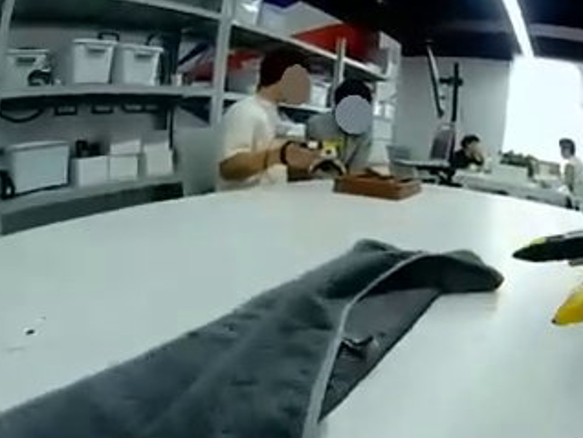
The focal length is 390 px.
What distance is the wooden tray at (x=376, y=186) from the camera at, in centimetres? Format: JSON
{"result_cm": 132}
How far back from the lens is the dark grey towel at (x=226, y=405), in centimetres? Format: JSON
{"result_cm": 23}
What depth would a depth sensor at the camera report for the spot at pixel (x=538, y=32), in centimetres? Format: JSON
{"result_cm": 406}
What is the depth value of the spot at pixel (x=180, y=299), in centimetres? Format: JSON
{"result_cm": 44}
